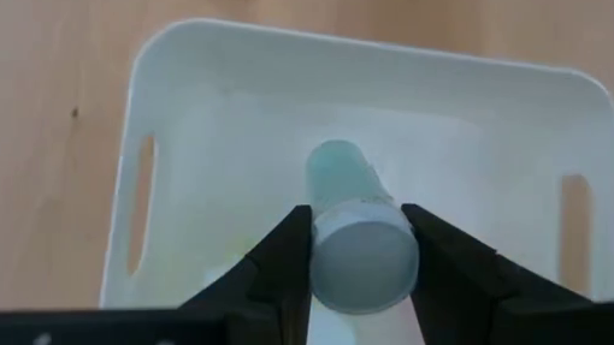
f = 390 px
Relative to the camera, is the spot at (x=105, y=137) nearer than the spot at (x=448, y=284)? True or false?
False
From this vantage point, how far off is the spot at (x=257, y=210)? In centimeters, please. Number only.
21.3
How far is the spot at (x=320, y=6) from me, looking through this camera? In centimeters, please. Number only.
23.1
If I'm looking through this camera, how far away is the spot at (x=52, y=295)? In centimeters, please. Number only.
20.9
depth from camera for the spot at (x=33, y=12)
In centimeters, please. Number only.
21.3
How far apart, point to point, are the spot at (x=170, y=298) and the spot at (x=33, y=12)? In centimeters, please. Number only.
17.1
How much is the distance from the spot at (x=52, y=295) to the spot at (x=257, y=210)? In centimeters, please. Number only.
11.5
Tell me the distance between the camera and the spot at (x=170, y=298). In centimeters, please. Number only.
20.5
